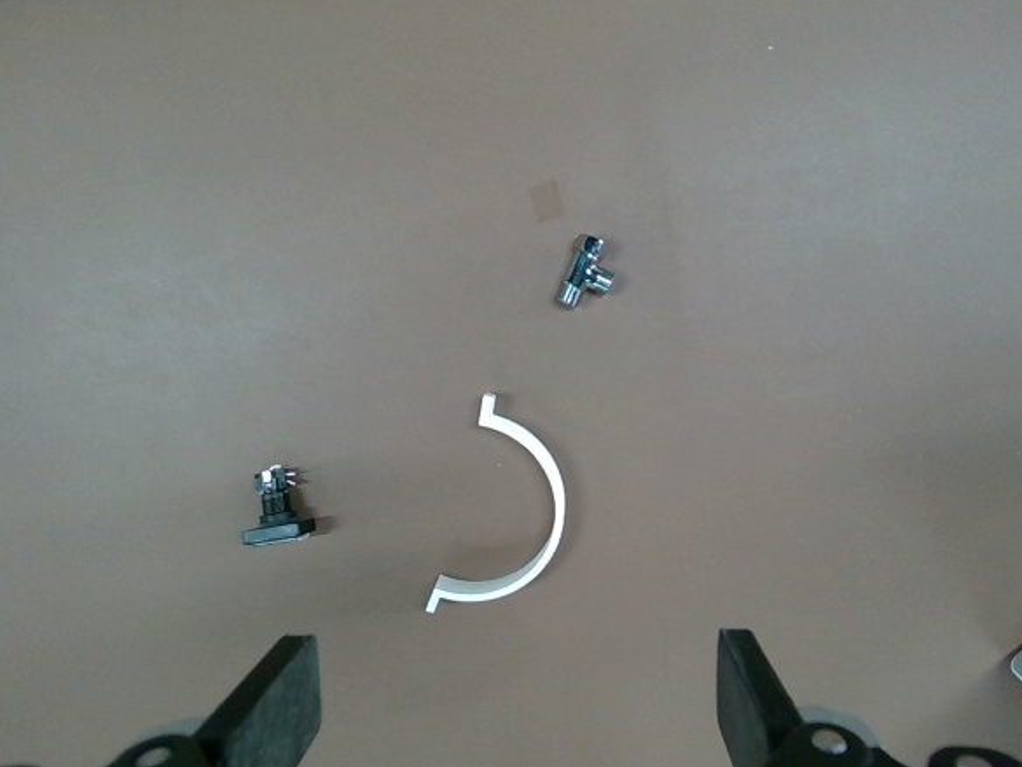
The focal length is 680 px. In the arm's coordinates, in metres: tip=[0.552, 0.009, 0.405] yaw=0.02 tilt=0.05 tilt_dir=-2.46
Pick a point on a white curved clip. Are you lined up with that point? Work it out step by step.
White curved clip: at (559, 498)
Going straight down, the gripper lands at: (571, 408)
Error right in the image ≈ -0.010 m
Error up in the image ≈ -0.074 m
Image right, in the arm's axes = (cos(yaw), sin(yaw)) = (cos(0.02), sin(0.02)) = (1.000, 0.020)
Image up, in the arm's axes = (-sin(yaw), cos(yaw)) = (-0.020, 1.000)
Move = error right · image right + error up · image up = -0.010 · (1.000, 0.020) + (-0.074) · (-0.020, 1.000) = (-0.009, -0.074) m
Goal = tip + move = (0.552, 0.009) + (-0.009, -0.074) = (0.543, -0.065) m
Length of the move = √((-0.009)² + (-0.074)²) = 0.075 m
Lined up (within 0.02 m)? 0.075 ≥ 0.02, so no
